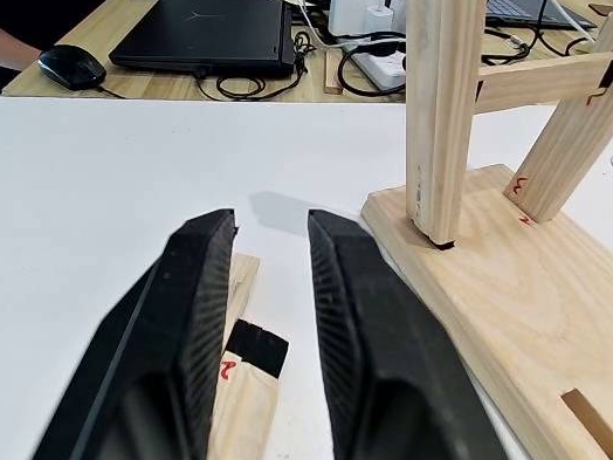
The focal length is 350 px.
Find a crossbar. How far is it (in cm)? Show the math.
Pixel: (539, 79)
Edge pixels: (546, 58), (551, 103)
Apparent size = sqrt((551 - 546)^2 + (103 - 58)^2) = 45 px
Real size ≈ 2.8 cm
Distance = focal length * real size / apparent size = 350 * 2.8 / 45 = 21.8 cm
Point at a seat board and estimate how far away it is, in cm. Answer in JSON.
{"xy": [487, 269], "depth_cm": 24.1}
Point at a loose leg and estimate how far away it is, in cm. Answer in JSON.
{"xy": [253, 399], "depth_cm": 19.0}
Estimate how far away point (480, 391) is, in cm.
21.2
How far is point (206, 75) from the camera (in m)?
0.50
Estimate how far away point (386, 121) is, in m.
0.42
